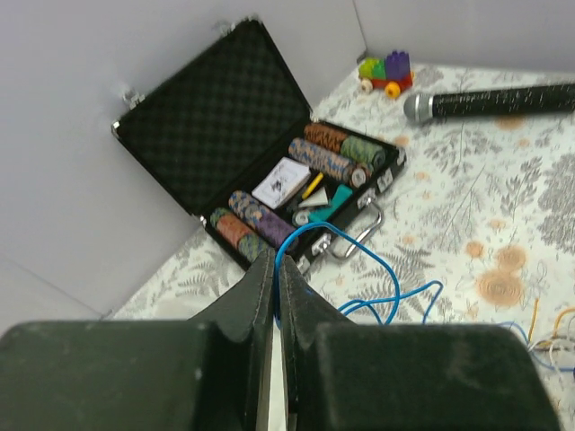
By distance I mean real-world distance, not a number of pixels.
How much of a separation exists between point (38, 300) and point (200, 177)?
319 millimetres

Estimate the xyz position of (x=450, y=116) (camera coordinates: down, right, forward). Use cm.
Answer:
(-16.4, 27.2, 55.9)

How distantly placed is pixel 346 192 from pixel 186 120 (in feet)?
0.915

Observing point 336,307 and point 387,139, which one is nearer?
point 336,307

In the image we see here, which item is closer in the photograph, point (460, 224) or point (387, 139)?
point (460, 224)

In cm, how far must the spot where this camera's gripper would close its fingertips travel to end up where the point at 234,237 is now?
40.5

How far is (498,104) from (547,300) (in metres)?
0.299

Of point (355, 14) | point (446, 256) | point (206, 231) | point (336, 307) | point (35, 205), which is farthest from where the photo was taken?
point (355, 14)

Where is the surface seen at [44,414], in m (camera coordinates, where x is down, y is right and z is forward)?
(0.016, -0.019, 0.029)

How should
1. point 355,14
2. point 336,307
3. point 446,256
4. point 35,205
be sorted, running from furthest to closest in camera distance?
point 355,14
point 35,205
point 446,256
point 336,307

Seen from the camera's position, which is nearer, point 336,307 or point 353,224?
point 336,307

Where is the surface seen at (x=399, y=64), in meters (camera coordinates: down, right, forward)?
(-0.278, 0.214, 0.629)

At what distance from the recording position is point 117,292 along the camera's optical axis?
622 mm

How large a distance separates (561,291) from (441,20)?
0.524 m

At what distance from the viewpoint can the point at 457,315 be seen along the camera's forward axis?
0.392 metres

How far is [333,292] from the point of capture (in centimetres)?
47.3

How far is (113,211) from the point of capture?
0.573 meters

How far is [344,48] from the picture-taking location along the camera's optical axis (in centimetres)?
76.9

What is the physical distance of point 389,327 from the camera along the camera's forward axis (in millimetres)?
33

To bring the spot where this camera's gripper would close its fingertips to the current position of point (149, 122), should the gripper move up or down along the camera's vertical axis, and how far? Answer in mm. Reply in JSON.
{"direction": "up", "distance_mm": 165}

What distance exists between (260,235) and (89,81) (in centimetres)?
32.9

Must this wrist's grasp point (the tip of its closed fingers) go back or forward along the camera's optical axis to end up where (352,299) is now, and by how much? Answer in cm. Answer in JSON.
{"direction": "forward", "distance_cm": 30.6}

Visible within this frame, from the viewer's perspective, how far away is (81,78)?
485mm

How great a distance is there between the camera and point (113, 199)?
567 millimetres

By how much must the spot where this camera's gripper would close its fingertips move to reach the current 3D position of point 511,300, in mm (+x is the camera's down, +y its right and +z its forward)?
(71, 253, 229)

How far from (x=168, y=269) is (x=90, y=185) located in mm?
194

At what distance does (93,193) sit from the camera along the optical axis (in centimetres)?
54.5
